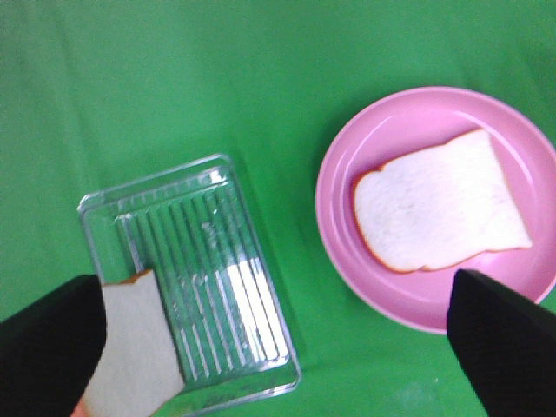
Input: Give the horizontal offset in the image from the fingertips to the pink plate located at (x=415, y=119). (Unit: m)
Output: For the pink plate: 0.131 m right.
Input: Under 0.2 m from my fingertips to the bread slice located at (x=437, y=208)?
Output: no
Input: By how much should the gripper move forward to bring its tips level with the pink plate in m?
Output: 0.286 m or so.
